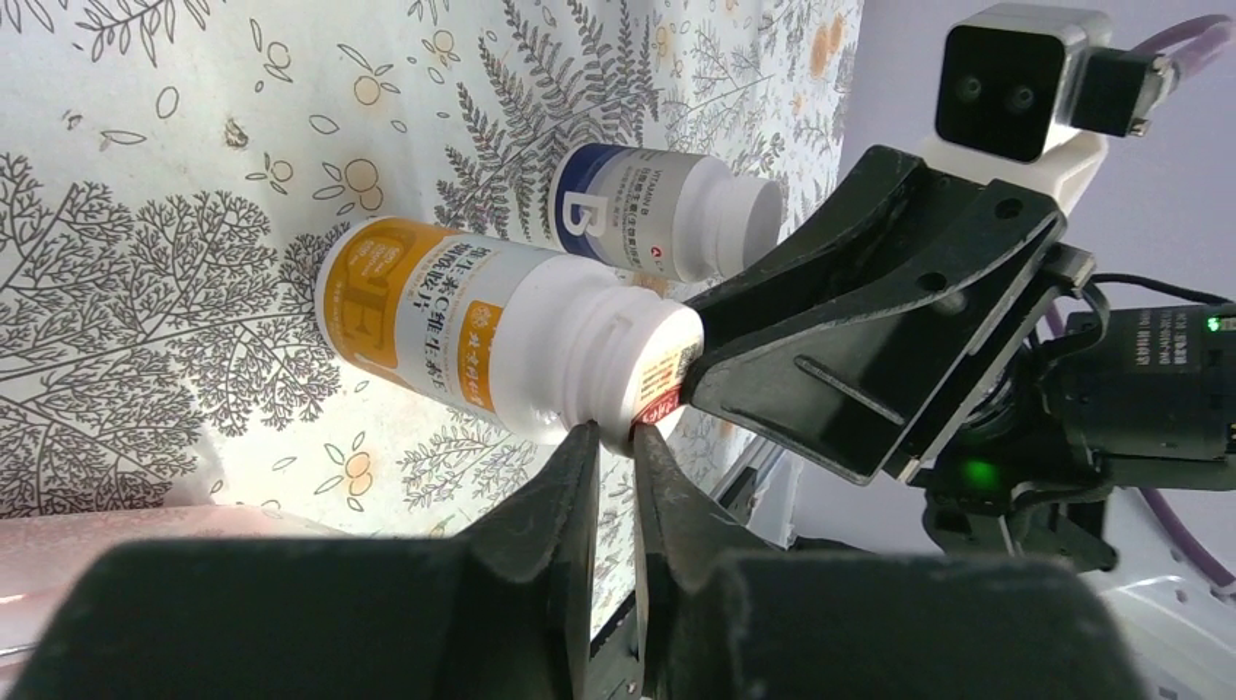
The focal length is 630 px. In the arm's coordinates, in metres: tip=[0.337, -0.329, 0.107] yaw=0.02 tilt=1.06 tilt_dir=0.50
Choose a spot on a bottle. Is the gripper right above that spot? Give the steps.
Bottle: at (500, 324)
Where the gripper would land: (346, 340)
Gap right in the picture ~ -0.005 m (as if seen from straight overhead; perspective puts the point's pixel right of the landing spot)
Gap up in the picture ~ 0.024 m
Picture right, in the arm's axes = (cos(yaw), sin(yaw)) = (cos(0.02), sin(0.02)) = (1.000, 0.020)
Picture up, in the arm's axes = (-sin(yaw), cos(yaw)) = (-0.020, 1.000)
Move = gap right * picture right + gap up * picture up = -0.005 * (1.000, 0.020) + 0.024 * (-0.020, 1.000) = (-0.005, 0.024) m
New position = tip + move = (0.337, -0.329) + (-0.005, 0.024) = (0.332, -0.305) m
Length of the move = sqrt((-0.005)**2 + 0.024**2) = 0.025 m
Lined up (within 0.02 m)? 0.025 >= 0.02, so no
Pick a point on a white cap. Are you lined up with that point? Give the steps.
White cap: at (748, 204)
Where the gripper would land: (346, 340)
Gap right in the picture ~ 0.111 m
Gap up in the picture ~ 0.033 m
Picture right, in the arm's axes = (cos(yaw), sin(yaw)) = (cos(0.02), sin(0.02)) = (1.000, 0.020)
Picture up, in the arm's axes = (-sin(yaw), cos(yaw)) = (-0.020, 1.000)
Move = gap right * picture right + gap up * picture up = 0.111 * (1.000, 0.020) + 0.033 * (-0.020, 1.000) = (0.110, 0.035) m
New position = tip + move = (0.337, -0.329) + (0.110, 0.035) = (0.447, -0.294) m
Length of the move = sqrt(0.110**2 + 0.035**2) = 0.115 m
Lined up (within 0.02 m)? 0.115 >= 0.02, so no
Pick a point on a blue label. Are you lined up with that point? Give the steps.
Blue label: at (593, 153)
Where the gripper would land: (346, 340)
Gap right in the picture ~ 0.115 m
Gap up in the picture ~ 0.045 m
Picture right, in the arm's axes = (cos(yaw), sin(yaw)) = (cos(0.02), sin(0.02)) = (1.000, 0.020)
Picture up, in the arm's axes = (-sin(yaw), cos(yaw)) = (-0.020, 1.000)
Move = gap right * picture right + gap up * picture up = 0.115 * (1.000, 0.020) + 0.045 * (-0.020, 1.000) = (0.114, 0.047) m
New position = tip + move = (0.337, -0.329) + (0.114, 0.047) = (0.451, -0.282) m
Length of the move = sqrt(0.114**2 + 0.047**2) = 0.123 m
Lined up (within 0.02 m)? 0.123 >= 0.02, so no
